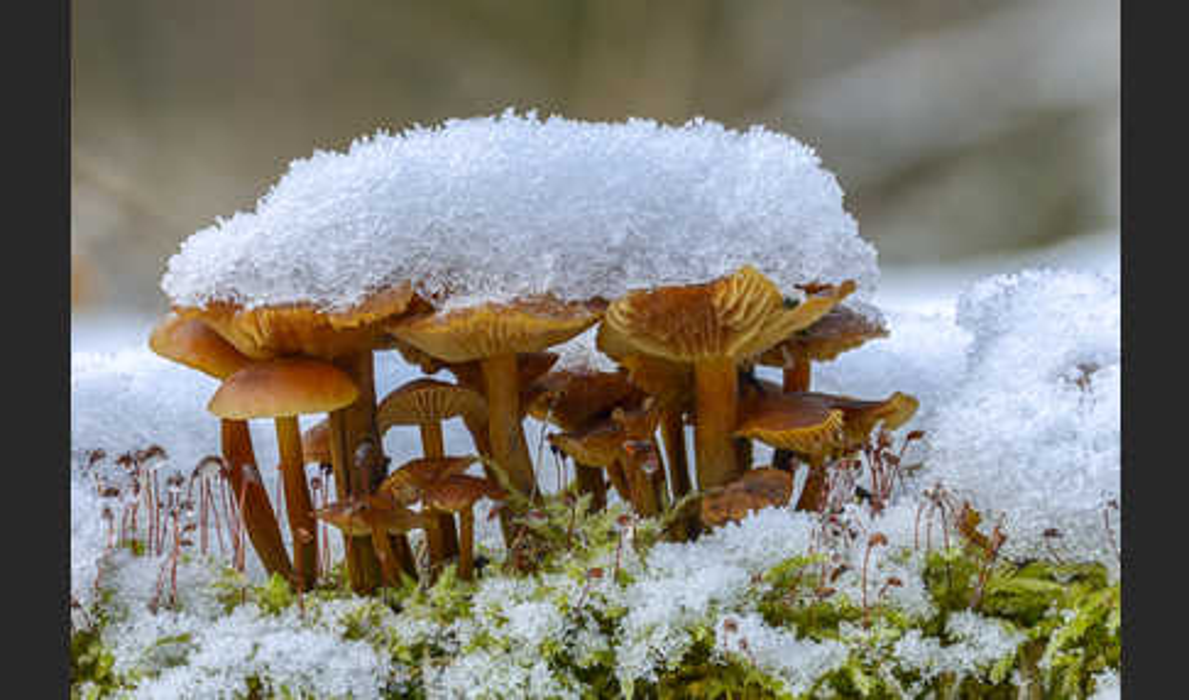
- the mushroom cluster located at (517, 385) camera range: 20 centimeters.
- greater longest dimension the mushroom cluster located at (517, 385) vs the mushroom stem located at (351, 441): The mushroom cluster.
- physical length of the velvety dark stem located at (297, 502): 3 centimeters.
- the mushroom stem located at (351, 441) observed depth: 20 centimeters.
